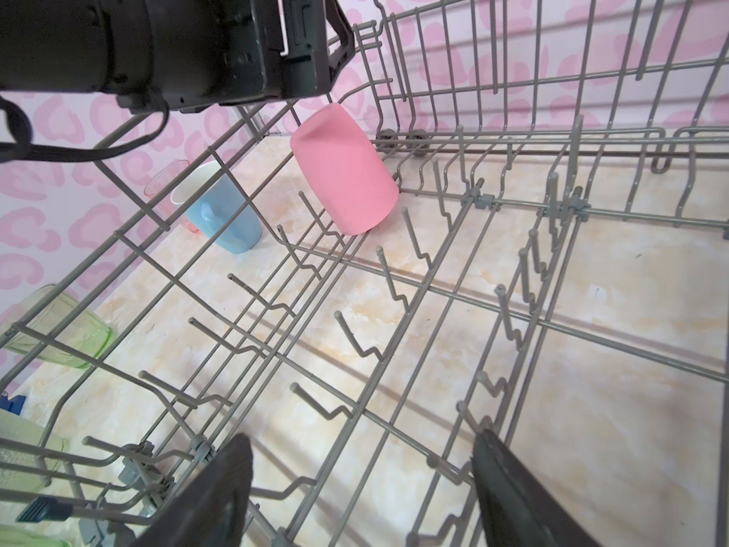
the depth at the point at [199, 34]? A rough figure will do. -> The camera is 6 inches from the point at [199, 34].
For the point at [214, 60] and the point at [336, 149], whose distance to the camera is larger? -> The point at [336, 149] is further away.
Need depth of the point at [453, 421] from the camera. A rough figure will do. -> Roughly 9 inches from the viewpoint.
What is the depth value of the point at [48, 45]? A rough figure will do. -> 4 inches.
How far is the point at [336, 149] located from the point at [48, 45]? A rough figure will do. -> Around 7 inches.
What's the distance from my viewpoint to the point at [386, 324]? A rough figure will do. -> 12 inches or so.
